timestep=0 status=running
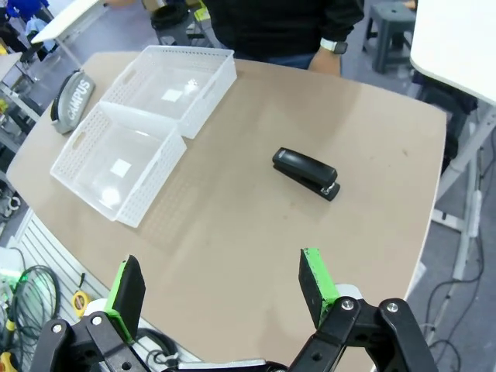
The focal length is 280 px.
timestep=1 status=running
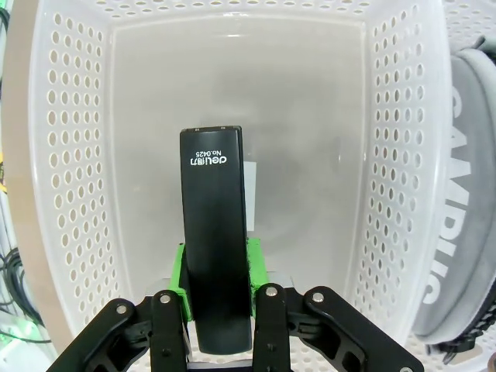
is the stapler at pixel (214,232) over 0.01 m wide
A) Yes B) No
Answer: A
